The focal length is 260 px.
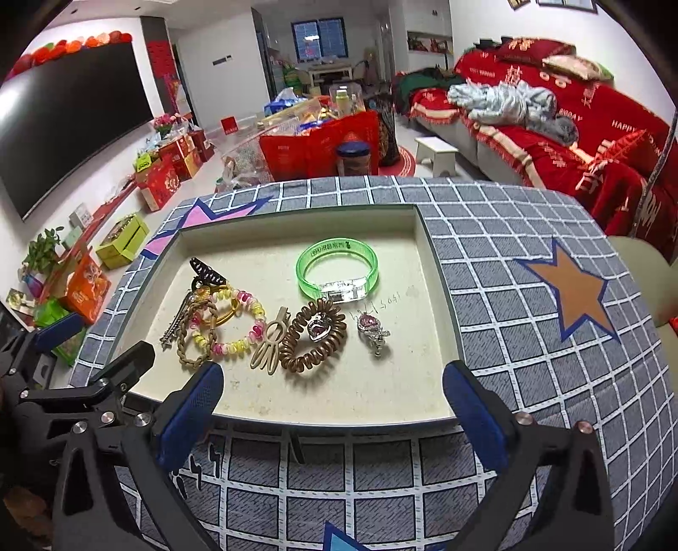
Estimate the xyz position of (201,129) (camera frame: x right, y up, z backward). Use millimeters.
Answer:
(-1453, 1781, -2228)

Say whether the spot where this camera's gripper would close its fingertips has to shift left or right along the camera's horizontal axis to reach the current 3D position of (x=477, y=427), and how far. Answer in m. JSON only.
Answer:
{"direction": "right", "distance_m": 0.049}

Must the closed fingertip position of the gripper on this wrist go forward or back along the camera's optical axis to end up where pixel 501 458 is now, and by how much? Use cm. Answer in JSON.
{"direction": "back", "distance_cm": 7.7}

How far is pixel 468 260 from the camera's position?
0.240 metres

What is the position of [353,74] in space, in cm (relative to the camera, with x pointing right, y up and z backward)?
(45.5, 450.3, -407.7)

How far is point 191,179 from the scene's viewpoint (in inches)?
80.46

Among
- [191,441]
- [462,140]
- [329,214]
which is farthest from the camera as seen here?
[462,140]

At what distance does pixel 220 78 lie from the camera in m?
2.992

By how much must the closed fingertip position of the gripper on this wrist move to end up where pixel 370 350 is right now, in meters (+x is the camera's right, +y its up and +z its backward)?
(0.027, -0.008, -0.060)

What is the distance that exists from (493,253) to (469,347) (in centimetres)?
12.4

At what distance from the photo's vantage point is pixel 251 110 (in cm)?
360.7

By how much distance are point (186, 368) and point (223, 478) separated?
0.100 meters

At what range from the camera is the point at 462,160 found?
147.3 cm

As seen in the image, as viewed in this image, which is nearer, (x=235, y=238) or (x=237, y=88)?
(x=235, y=238)

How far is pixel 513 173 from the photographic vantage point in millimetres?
867

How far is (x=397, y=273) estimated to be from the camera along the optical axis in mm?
237

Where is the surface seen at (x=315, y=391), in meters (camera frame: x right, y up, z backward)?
(-0.011, -0.071, -0.173)

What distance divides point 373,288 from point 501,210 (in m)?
0.233

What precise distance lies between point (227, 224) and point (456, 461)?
0.313m

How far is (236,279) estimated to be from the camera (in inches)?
10.07

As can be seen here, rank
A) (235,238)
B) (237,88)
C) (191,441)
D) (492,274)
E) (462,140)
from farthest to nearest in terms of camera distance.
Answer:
(237,88)
(462,140)
(235,238)
(492,274)
(191,441)

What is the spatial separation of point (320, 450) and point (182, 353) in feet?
0.468

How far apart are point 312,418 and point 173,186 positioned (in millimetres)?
2432

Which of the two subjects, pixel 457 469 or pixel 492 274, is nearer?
pixel 457 469

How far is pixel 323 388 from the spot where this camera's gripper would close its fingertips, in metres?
0.056

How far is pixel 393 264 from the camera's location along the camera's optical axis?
0.244m

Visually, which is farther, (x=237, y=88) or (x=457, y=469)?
(x=237, y=88)
